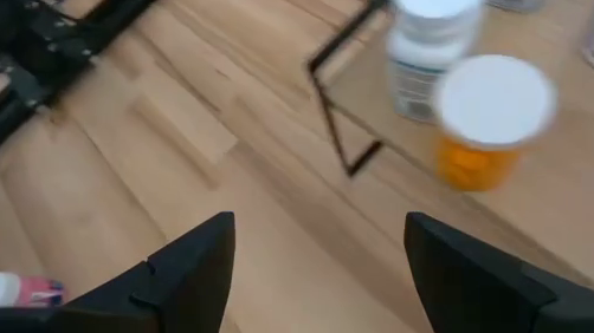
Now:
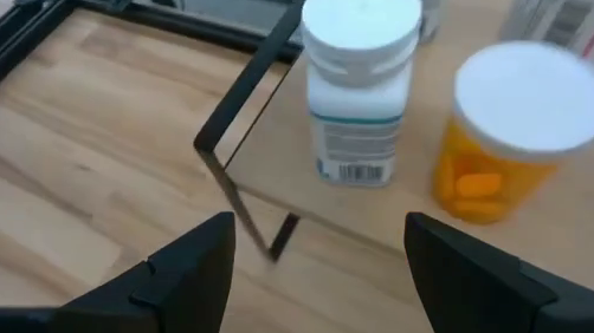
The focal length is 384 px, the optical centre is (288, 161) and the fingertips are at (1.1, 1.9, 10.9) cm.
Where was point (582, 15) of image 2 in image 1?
out of view
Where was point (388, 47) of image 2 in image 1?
[447, 19]
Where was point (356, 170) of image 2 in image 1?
[419, 107]
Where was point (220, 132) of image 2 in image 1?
[323, 58]
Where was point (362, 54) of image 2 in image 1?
[428, 21]
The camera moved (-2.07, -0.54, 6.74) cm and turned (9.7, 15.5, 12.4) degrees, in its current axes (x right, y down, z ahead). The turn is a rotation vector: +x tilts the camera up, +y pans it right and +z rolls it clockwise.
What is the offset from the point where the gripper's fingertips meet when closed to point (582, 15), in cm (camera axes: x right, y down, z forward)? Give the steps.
Same point in image 1: out of view, so can't triangulate
Depth ≈ 15.3 cm
Right of the camera ≈ 11.9 cm
Down from the camera ≈ -5.9 cm
Offset = (right, down, depth) − fingertips = (11.9, -5.9, 15.3) − (1.1, 1.9, 10.9) = (10.8, -7.8, 4.4) cm
Would closing now pinch that exact spot? no
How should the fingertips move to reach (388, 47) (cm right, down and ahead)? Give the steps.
Same point in image 1: (447, 19)
Lens distortion: small
With the camera's turn undone = (447, 19) rotated by (-9.7, -15.5, -12.4) degrees = (308, 78)
Disparity in x = 308 − 388 = -80 px
Pixels from centre = 308 − 288 = 20 px
Depth = (focal length × move right − pixels from centre × move ahead) / disparity = (384 × (-2.07) − 20 × 6.74) / (-80) = (-794.88 − 134.8) / (-80) = -929.68 / (-80) = 11.6 cm
Right of the camera = (x − centre x) × depth / focal length = (388 − 288) × 11.6 / 384 = 3.0 cm
Down from the camera = (y − centre y) × depth / focal length = (47 − 161) × 11.6 / 384 = -3.4 cm
Offset = (right, down, depth) − fingertips = (3.0, -3.4, 11.6) − (1.1, 1.9, 10.9) = (1.9, -5.3, 0.7) cm
Would closing now pinch that exact spot? no
